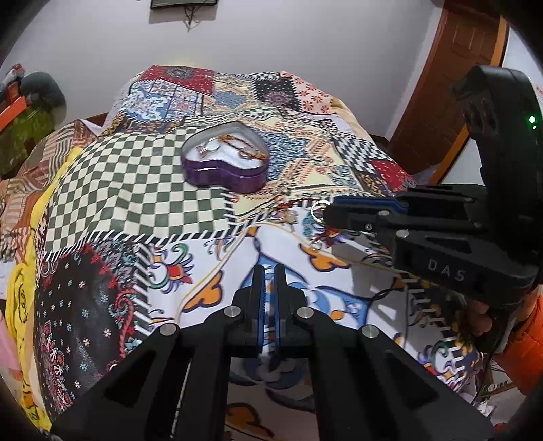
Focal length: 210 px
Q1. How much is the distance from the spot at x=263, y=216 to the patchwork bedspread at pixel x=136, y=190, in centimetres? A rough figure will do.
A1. 15 centimetres

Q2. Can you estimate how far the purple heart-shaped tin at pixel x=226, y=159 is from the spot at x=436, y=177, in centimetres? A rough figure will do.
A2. 132 centimetres

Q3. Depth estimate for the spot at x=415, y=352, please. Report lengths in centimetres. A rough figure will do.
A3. 9 centimetres

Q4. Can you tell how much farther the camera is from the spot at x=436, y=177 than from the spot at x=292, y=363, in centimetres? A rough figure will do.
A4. 88 centimetres

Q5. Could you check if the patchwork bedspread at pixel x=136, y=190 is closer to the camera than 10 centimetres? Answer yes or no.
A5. no

